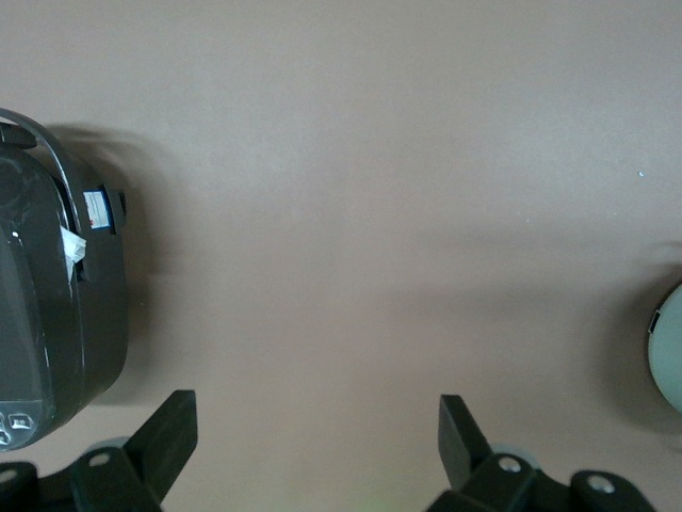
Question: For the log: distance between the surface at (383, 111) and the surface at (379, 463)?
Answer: 52.9 cm.

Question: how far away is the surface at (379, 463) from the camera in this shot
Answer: 64.8 cm.

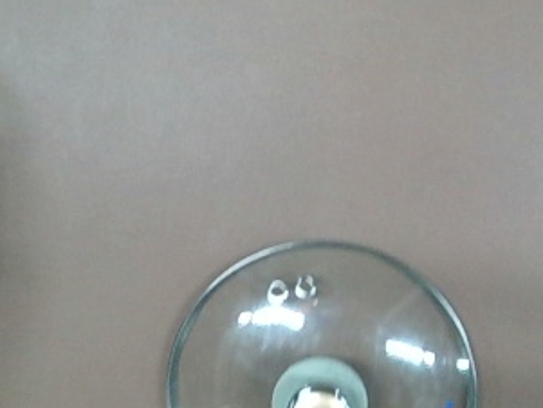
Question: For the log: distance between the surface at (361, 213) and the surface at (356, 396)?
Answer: 13.8 cm.

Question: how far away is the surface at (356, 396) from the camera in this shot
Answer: 50.2 cm.

